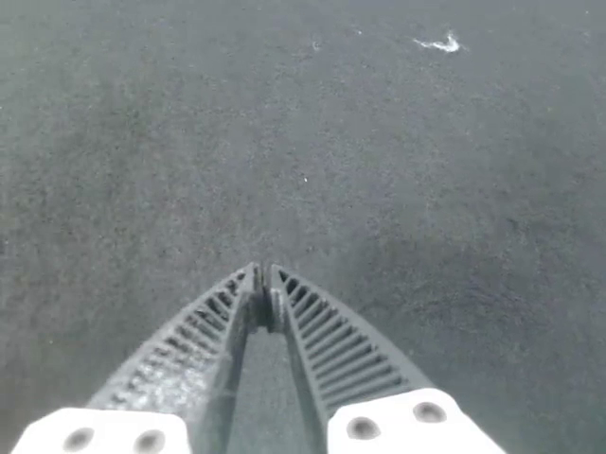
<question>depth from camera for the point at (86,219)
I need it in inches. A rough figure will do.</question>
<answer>8 in</answer>
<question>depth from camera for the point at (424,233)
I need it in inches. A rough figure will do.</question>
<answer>8 in</answer>
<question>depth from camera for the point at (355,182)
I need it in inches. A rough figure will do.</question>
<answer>8 in</answer>
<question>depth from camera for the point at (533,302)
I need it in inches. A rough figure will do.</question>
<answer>7 in</answer>
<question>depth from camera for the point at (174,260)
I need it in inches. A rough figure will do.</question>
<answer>8 in</answer>
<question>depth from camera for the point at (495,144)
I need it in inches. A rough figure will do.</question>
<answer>8 in</answer>
